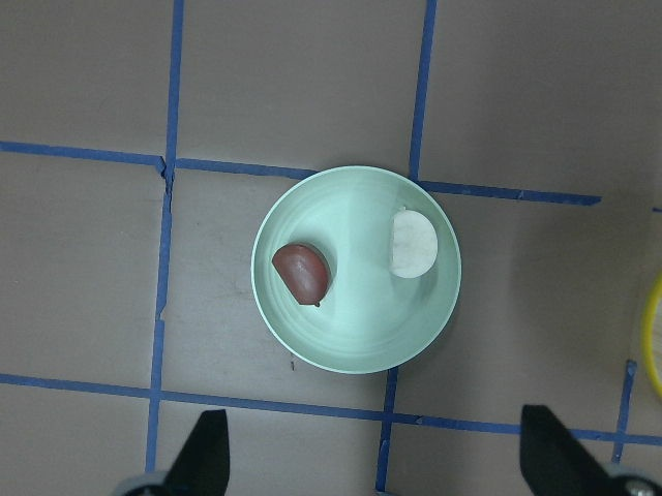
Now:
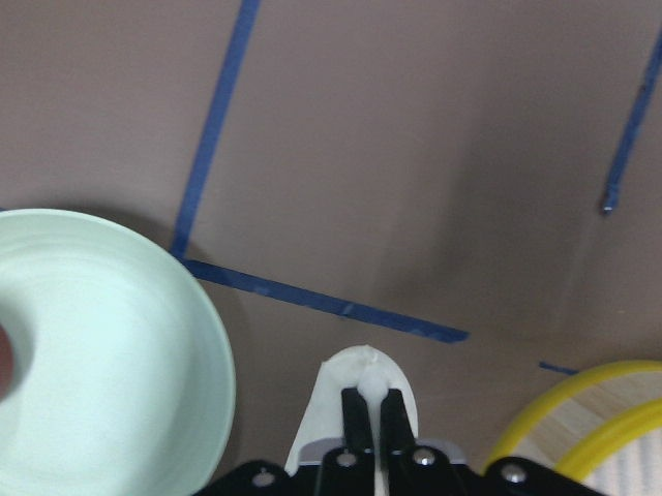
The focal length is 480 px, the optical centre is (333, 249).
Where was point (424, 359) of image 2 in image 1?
[575, 218]
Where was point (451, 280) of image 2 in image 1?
[584, 164]
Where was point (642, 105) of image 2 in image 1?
out of view
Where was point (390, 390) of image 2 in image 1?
on the gripper
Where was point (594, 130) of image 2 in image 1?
out of view
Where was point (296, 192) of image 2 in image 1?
[478, 127]
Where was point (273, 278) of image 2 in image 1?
[472, 183]
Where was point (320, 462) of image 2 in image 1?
on the gripper
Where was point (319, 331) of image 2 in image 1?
[505, 211]
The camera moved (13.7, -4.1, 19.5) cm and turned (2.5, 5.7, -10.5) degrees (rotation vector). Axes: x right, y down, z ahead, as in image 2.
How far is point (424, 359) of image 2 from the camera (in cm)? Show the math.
In image 1: (575, 218)
Lens distortion: small
With the camera's turn undone = (575, 218) rotated by (-2.5, -5.7, 10.5) degrees = (518, 278)
Shift in x = 518 - 424 = 94 px
Pixels from centre = 518 - 333 = 185 px
Depth = (focal length * move right - pixels from centre * move ahead) / shift = (480 * 13.7 - 185 * 19.5) / 94 = (6576 - 3607.5) / 94 = 2968.5 / 94 = 31.6 cm
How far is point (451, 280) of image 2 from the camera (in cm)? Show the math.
In image 1: (584, 164)
Lens distortion: small
With the camera's turn undone = (584, 164) rotated by (-2.5, -5.7, 10.5) degrees = (534, 229)
Shift in x = 534 - 451 = 83 px
Pixels from centre = 534 - 333 = 201 px
Depth = (focal length * move right - pixels from centre * move ahead) / shift = (480 * 13.7 - 201 * 19.5) / 83 = (6576 - 3919.5) / 83 = 2656.5 / 83 = 32.0 cm
